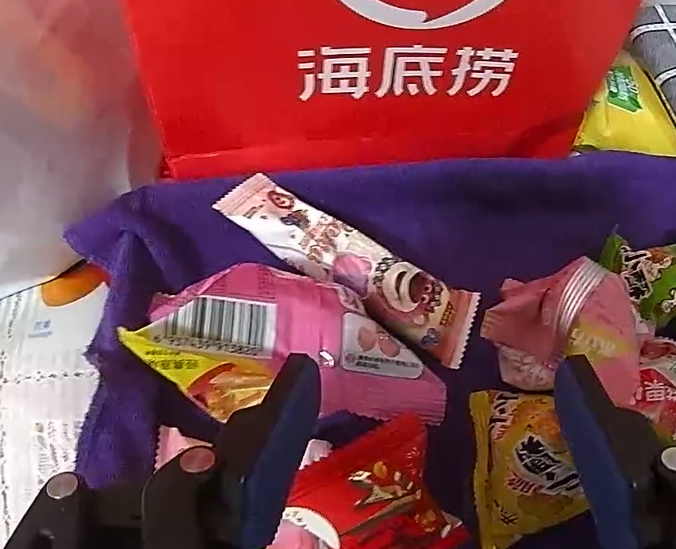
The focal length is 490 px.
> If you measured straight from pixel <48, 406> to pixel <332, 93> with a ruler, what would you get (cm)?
19.7
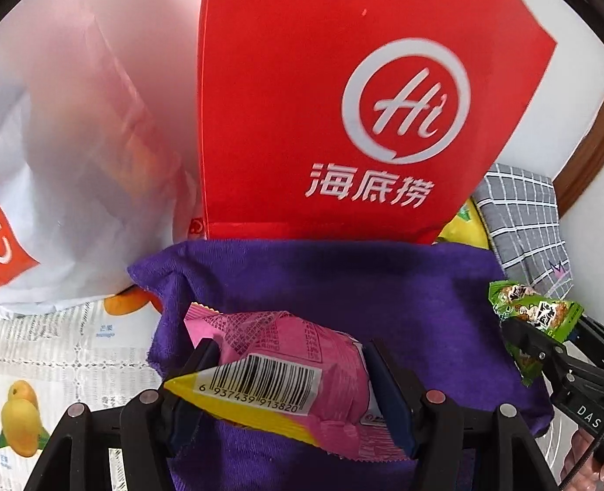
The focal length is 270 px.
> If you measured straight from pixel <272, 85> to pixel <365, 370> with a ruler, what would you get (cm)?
12.9
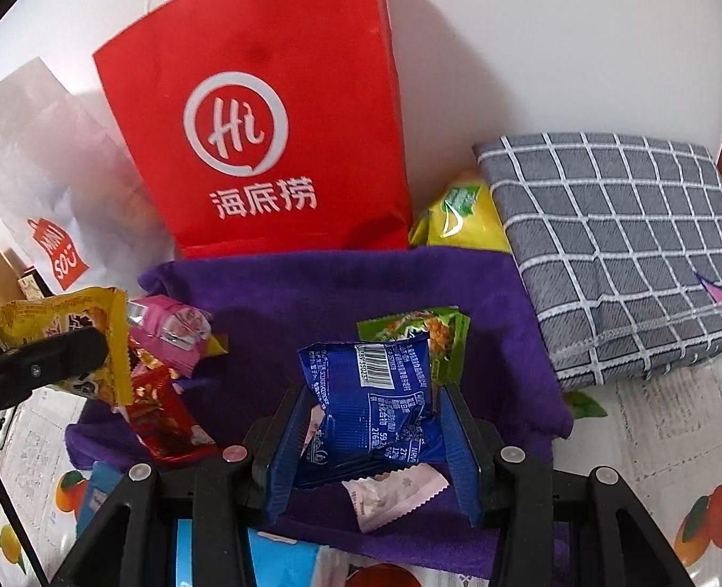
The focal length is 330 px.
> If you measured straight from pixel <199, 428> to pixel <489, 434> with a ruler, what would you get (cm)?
18.6
